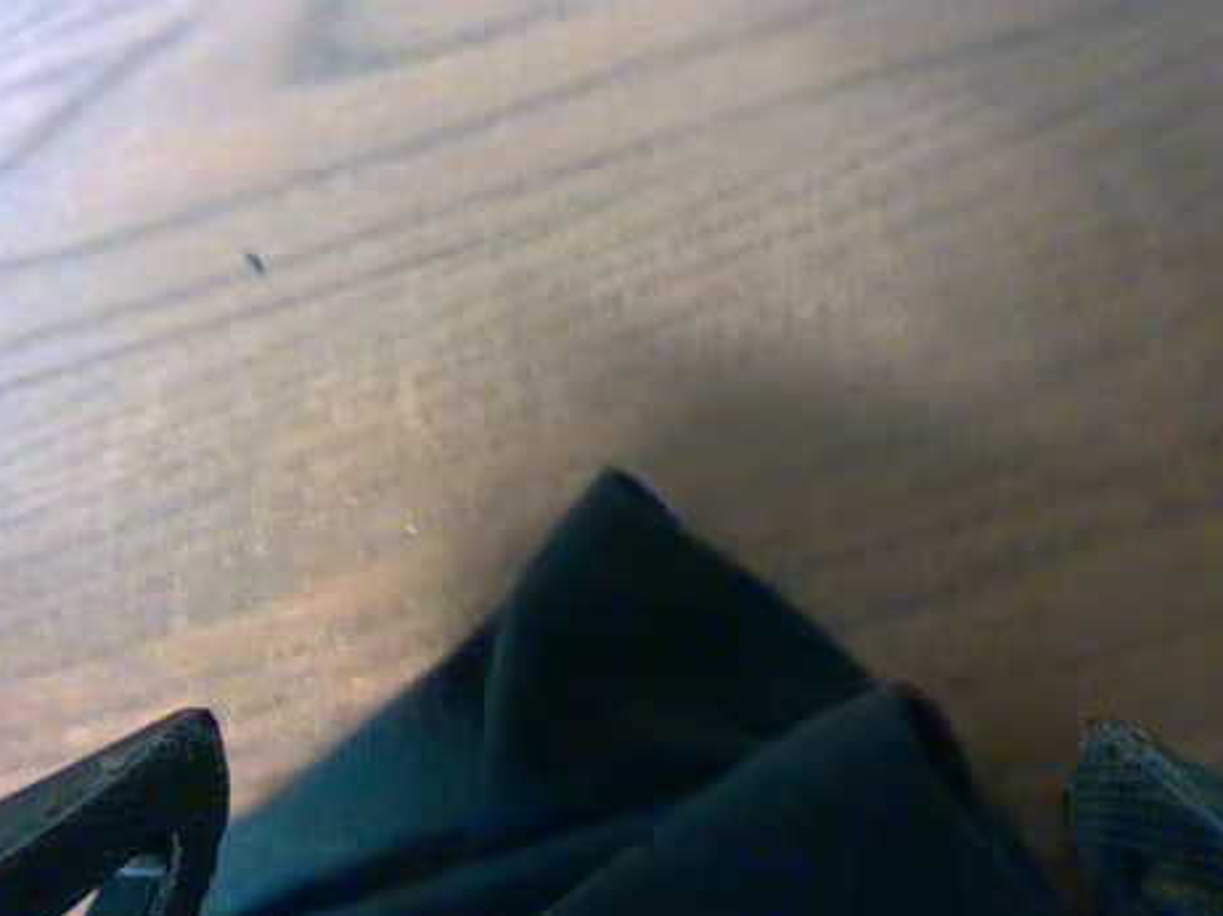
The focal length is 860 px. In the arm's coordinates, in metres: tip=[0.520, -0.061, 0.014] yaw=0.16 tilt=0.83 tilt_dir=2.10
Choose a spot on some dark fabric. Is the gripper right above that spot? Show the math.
Dark fabric: pixel (649, 782)
Spot straight below the gripper: (703, 784)
Gap right in the image ≈ -0.008 m
Gap up in the image ≈ 0.000 m
Image right, in the arm's axes = (cos(yaw), sin(yaw)) = (cos(0.16), sin(0.16)) = (0.987, 0.159)
Image up, in the arm's axes = (-sin(yaw), cos(yaw)) = (-0.159, 0.987)
Move = gap right * image right + gap up * image up = -0.008 * (0.987, 0.159) + 0.000 * (-0.159, 0.987) = (-0.008, -0.001) m
Goal = tip + move = (0.520, -0.061) + (-0.008, -0.001) = (0.512, -0.062) m
Length of the move = sqrt((-0.008)^2 + (-0.001)^2) = 0.008 m
Lined up (within 0.02 m)? 0.008 < 0.02, so yes
